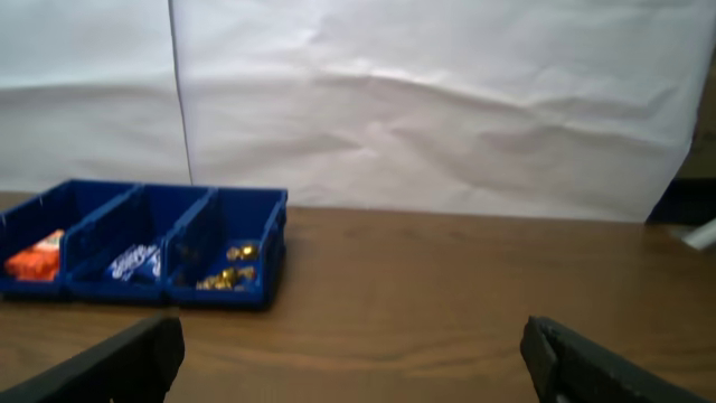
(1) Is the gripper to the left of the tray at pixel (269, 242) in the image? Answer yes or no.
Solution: No.
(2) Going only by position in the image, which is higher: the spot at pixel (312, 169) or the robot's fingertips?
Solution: The spot at pixel (312, 169).
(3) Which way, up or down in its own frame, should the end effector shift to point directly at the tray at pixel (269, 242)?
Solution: Down.
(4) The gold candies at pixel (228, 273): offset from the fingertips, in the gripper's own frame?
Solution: Left: 15.0 cm, then down: 19.3 cm, then forward: 25.3 cm.
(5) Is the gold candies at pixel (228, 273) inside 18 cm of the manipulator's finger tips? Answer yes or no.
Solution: No.
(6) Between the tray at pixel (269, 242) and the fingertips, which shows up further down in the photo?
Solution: The fingertips.
